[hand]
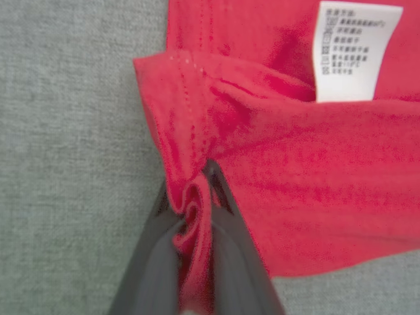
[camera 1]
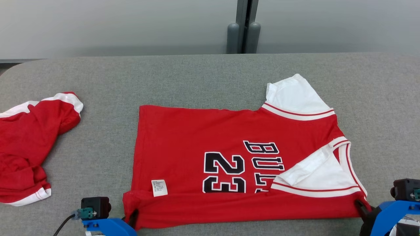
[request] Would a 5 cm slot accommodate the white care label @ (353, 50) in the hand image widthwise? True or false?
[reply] True.
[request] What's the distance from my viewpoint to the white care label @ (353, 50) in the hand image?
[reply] Around 10.3 cm.
